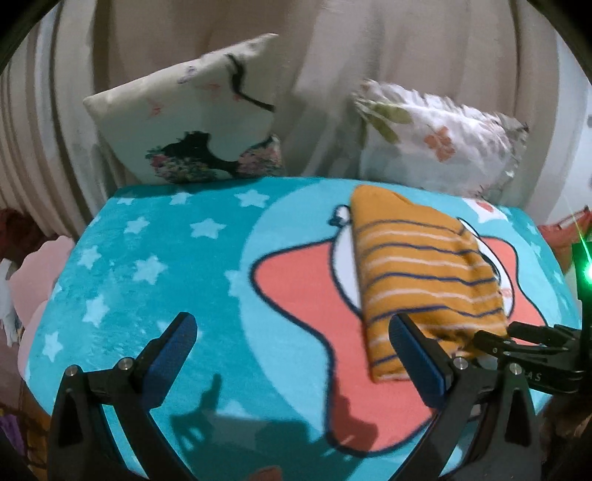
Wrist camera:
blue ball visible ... no
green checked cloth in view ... no
blue star-print blanket (x, y) ... (155,259)
Euclidean pixel (354,175)–pixel (229,348) ... 43.3 centimeters
lens-to-pixel (117,233) distance ... 32.6 centimeters
